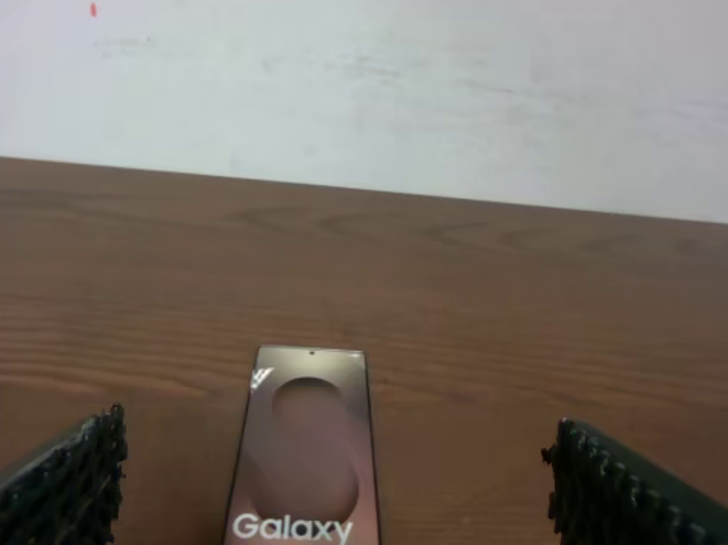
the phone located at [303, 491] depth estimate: 25.6 cm
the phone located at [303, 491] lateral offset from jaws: left by 2.3 cm
